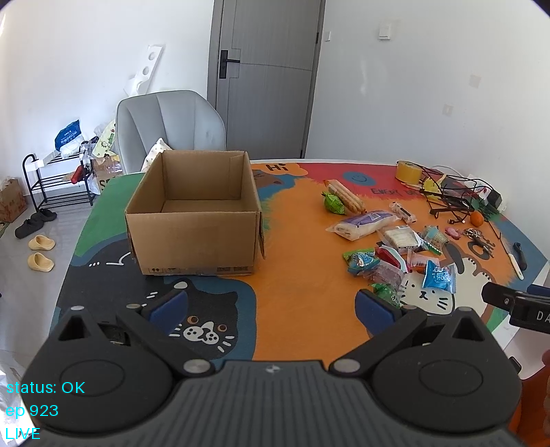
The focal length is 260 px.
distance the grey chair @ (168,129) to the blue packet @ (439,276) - 39.3 in
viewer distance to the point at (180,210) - 16.7 in
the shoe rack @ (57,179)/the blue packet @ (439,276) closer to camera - The blue packet
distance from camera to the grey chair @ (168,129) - 35.6 in
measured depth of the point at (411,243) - 15.2 in
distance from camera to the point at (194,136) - 38.5 in
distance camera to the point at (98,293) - 10.6 in
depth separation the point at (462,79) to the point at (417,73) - 8.7 in
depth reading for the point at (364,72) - 49.9 in
